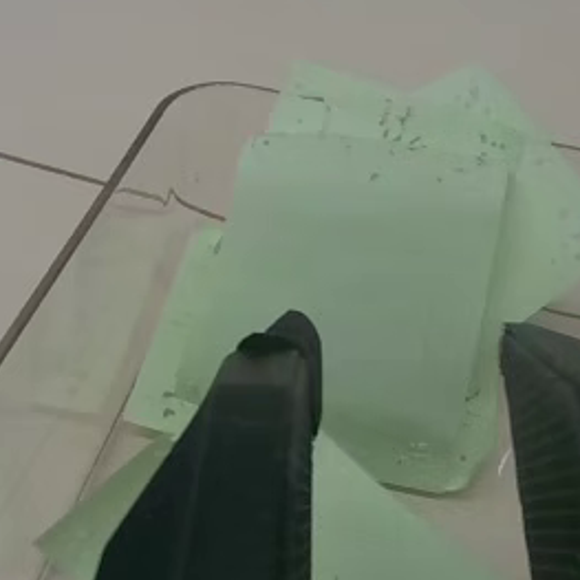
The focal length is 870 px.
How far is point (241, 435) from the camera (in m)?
0.072
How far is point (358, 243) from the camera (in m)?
0.178
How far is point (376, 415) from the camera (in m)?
0.175
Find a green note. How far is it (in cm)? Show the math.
Location: (367, 237)
Edges: (217, 279), (483, 330)
Span in pixels = √((483 − 217)² + (330 − 279)²) = 271 px
Physical span ≈ 5.6 cm
Distance from the camera = focal length × physical span ÷ span in pixels = 870 × 5.6 ÷ 271 = 18.0 cm
